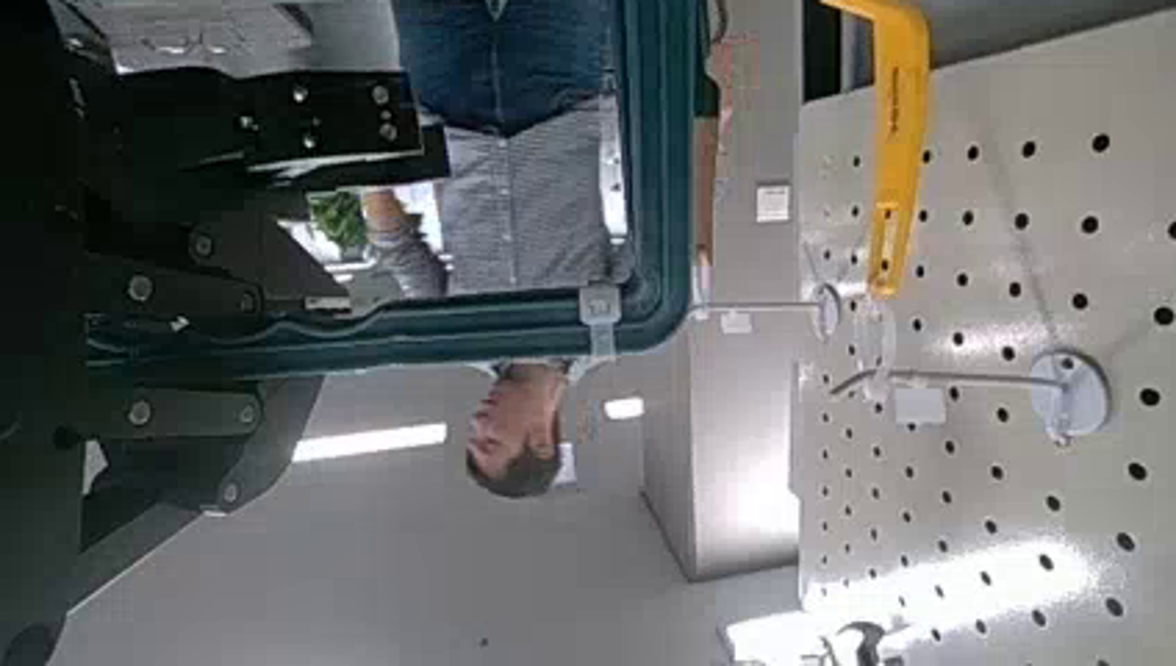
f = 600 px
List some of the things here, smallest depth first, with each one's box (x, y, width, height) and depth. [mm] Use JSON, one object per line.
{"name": "white pegboard hook", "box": [829, 350, 280, 97], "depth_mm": 234}
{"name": "white pegboard", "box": [793, 11, 383, 655], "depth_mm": 237}
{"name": "white pegboard hook", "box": [691, 283, 152, 58], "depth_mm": 400}
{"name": "ceiling light", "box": [605, 397, 38, 25], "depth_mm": 3415}
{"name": "ceiling light", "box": [294, 425, 153, 38], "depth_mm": 3662}

